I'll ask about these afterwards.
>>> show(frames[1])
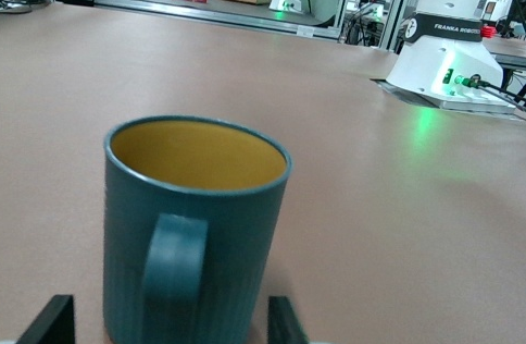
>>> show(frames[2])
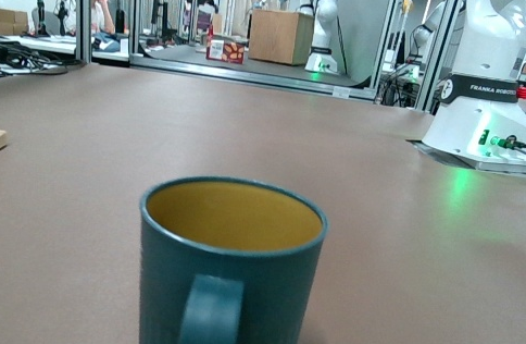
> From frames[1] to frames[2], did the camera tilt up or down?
Up.
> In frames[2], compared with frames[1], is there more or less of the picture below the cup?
Less.
